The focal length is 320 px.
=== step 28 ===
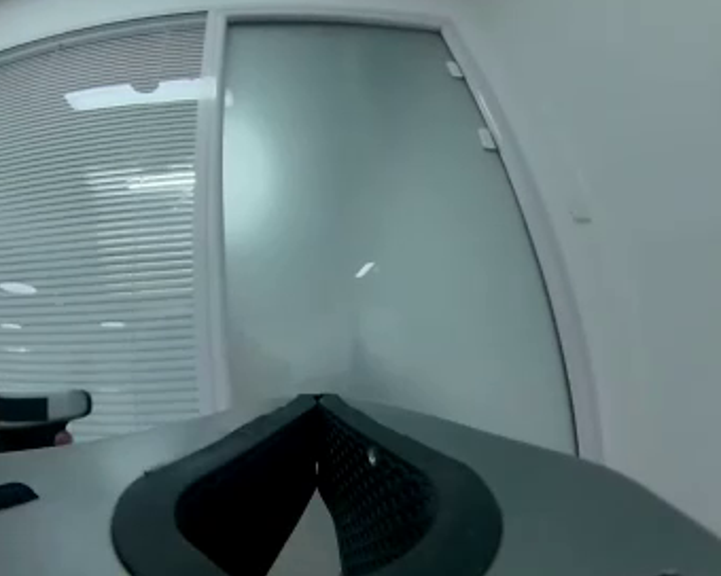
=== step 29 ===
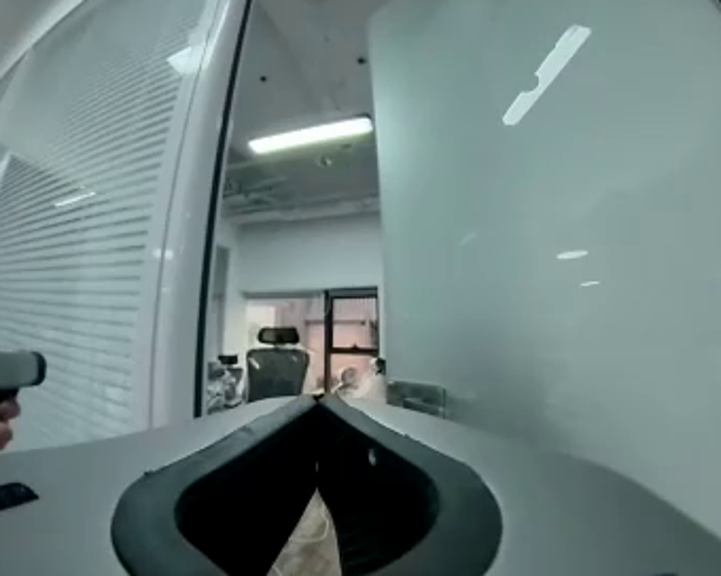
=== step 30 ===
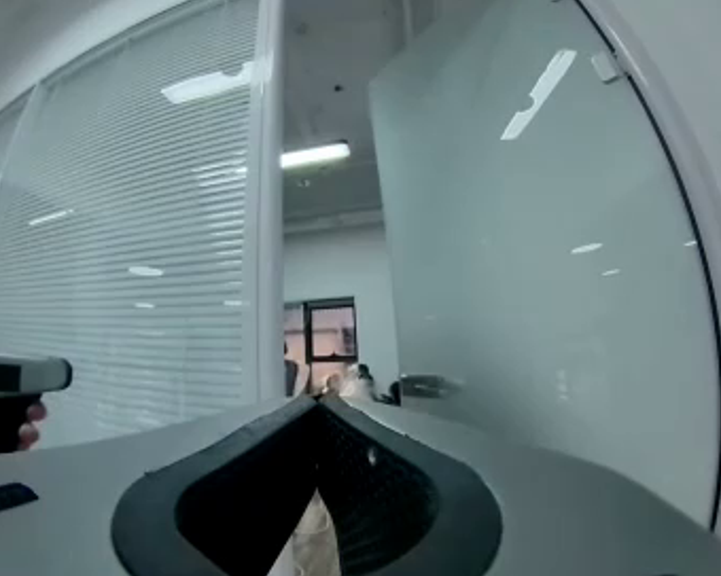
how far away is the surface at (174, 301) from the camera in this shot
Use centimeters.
63.5 centimeters
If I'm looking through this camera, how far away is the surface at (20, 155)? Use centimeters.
80.5 centimeters
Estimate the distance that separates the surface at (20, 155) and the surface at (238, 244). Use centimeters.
124.0 centimeters
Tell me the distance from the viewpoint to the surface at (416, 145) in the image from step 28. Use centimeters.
96.8 centimeters
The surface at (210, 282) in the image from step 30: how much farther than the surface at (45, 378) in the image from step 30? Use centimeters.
47.2 centimeters
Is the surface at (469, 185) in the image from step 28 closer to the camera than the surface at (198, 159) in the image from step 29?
no
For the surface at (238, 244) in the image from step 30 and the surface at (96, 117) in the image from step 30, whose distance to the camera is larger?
the surface at (96, 117) in the image from step 30
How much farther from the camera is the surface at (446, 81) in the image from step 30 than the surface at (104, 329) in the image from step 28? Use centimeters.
11.8 centimeters
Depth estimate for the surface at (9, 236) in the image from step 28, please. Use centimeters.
53.6 centimeters
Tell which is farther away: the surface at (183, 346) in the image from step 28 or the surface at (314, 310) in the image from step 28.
the surface at (314, 310) in the image from step 28
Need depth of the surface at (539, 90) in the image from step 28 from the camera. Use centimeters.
107.0 centimeters
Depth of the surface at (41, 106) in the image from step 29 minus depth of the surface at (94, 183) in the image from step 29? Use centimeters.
12.9 centimeters
